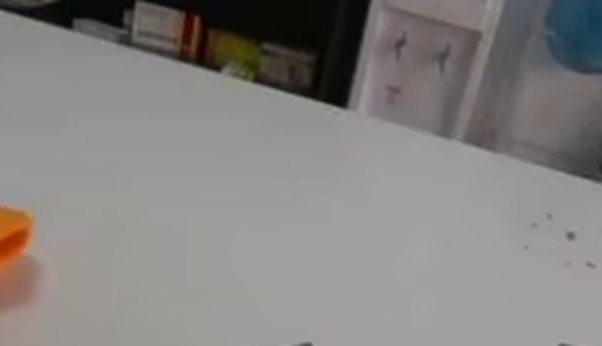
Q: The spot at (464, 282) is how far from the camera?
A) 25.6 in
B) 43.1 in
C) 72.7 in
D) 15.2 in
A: D
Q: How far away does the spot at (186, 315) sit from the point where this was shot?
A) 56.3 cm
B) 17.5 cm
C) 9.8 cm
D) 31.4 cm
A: D
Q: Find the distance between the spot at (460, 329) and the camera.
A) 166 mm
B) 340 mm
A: B
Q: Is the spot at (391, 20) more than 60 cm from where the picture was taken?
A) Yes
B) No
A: A
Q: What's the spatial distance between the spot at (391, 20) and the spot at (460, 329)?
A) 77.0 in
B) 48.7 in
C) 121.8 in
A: B
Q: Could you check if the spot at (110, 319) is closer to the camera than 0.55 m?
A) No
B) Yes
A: B
